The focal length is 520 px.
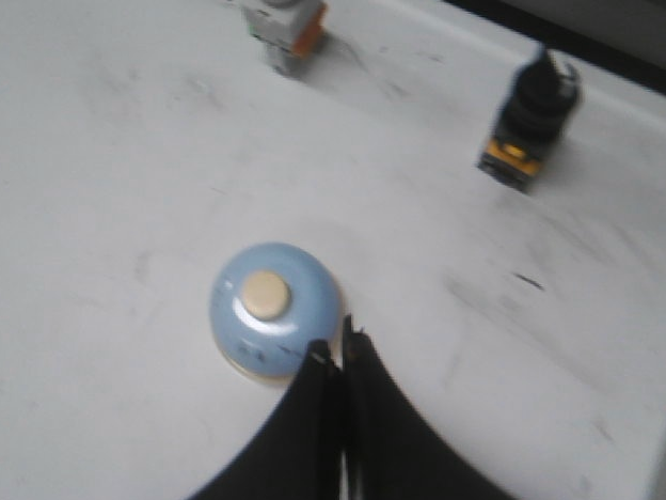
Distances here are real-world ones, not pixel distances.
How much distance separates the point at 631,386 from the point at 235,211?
0.674 feet

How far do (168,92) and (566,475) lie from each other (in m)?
0.278

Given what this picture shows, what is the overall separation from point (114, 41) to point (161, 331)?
0.593 feet

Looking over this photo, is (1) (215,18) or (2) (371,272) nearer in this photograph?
(2) (371,272)

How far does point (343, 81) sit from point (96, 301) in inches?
6.97

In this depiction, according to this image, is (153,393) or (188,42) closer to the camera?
(153,393)

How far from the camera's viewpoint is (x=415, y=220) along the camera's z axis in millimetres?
271

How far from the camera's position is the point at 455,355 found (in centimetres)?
24.8

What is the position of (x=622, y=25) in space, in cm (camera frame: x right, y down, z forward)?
(15.2, -11.8, 27.6)

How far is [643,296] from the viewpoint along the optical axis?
0.254 metres

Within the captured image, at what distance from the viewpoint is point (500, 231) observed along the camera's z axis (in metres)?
0.268

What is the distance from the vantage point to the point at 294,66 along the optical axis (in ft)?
0.981

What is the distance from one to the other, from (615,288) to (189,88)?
0.819 feet

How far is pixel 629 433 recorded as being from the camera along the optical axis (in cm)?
23.3

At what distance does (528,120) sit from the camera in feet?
0.759

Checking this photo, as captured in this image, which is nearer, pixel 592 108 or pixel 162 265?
pixel 162 265

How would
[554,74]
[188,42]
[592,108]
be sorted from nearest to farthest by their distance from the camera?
[554,74]
[592,108]
[188,42]

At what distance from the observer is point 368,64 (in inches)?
11.90

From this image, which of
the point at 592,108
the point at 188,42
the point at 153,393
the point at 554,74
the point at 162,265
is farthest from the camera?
the point at 188,42

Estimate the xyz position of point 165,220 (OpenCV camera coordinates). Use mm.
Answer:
(-88, -15, 275)

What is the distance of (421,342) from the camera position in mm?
251

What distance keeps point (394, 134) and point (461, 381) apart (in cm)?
13.4

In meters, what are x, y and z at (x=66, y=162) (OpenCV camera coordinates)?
(-0.146, -0.048, 0.288)
